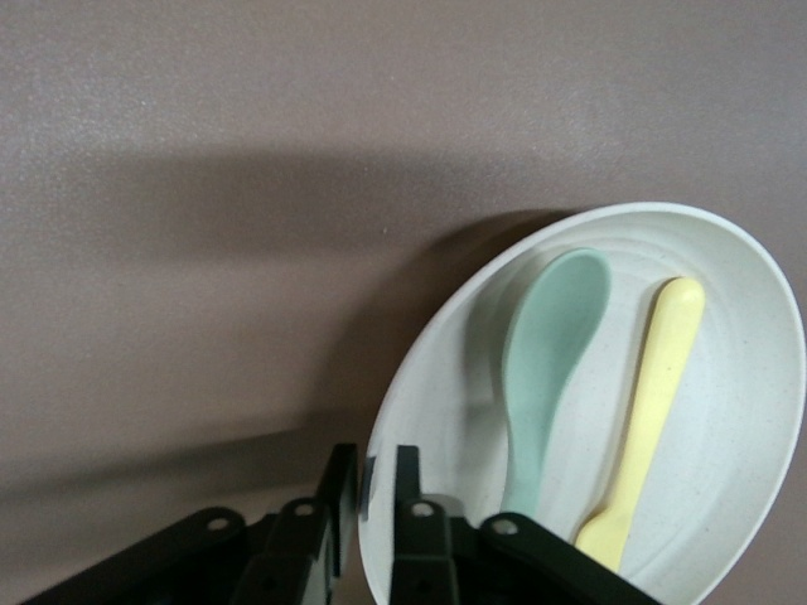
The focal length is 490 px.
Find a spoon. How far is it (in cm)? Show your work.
Position in the image: (549, 361)
Endpoints: (507, 467), (581, 250)
Size in the image = sqrt((581 - 507)**2 + (467 - 250)**2) = 229 px
Physical size ~ 8.2 cm
Distance from the camera = focal length * physical size / size in the image = 490 * 8.2 / 229 = 17.5 cm
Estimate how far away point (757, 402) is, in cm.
22.1
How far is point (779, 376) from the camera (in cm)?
21.3
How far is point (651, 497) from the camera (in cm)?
23.1
